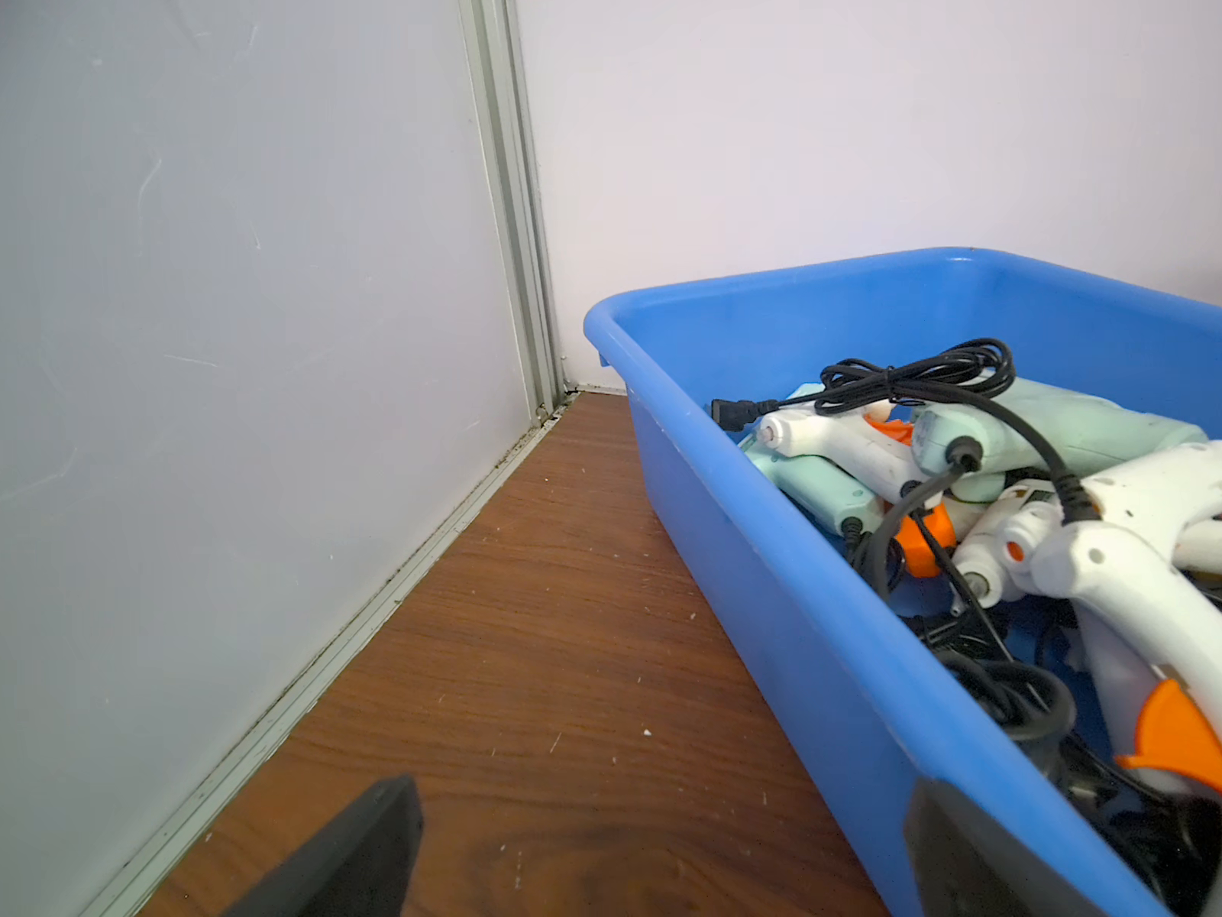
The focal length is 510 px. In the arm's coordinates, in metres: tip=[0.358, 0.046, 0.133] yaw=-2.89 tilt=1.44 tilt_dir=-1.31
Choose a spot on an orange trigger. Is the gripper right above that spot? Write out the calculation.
Orange trigger: pixel (1192, 743)
Going straight down, the gripper lands: below the image
Error right in the image ≈ 0.161 m
Error up in the image ≈ 0.038 m
Image right, in the arm's axes = (cos(yaw), sin(yaw)) = (cos(-2.89), sin(-2.89)) = (-0.969, -0.249)
Image up, in the arm's axes = (-sin(yaw), cos(yaw)) = (0.249, -0.969)
Move = error right × image right + error up × image up = 0.161 × (-0.969, -0.249) + 0.038 × (0.249, -0.969) = (-0.147, -0.077) m
Target = tip + move = (0.358, 0.046) + (-0.147, -0.077) = (0.211, -0.031) m
Distance to move = √((-0.147)² + (-0.077)²) = 0.166 m
Lined up (within 0.02 m)? 0.166 ≥ 0.02, so no
